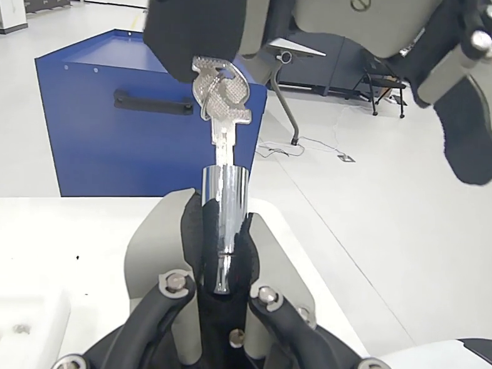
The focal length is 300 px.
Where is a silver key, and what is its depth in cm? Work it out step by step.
Position in the image: (222, 91)
Endpoints: (219, 59), (225, 164)
Apparent size = sqrt((225 - 219)^2 + (164 - 59)^2) = 105 px
Actual size ≈ 4.3 cm
Depth = focal length * actual size / apparent size = 300 * 4.3 / 105 = 12.3 cm
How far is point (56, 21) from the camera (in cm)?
539.9
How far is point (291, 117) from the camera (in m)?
2.563
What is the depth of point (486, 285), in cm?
152.4
